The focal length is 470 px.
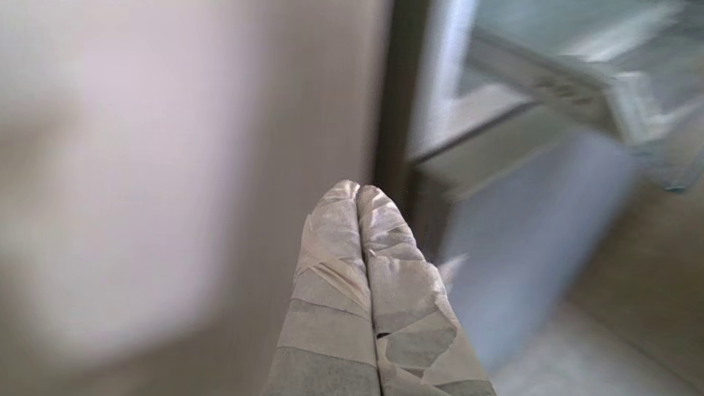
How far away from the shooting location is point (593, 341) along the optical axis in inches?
47.07

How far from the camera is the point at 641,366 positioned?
117.6 centimetres

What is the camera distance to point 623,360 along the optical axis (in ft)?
3.926

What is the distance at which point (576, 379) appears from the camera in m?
1.139

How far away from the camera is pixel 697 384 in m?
1.164

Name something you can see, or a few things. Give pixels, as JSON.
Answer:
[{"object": "cabinet panel", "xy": [104, 178]}]
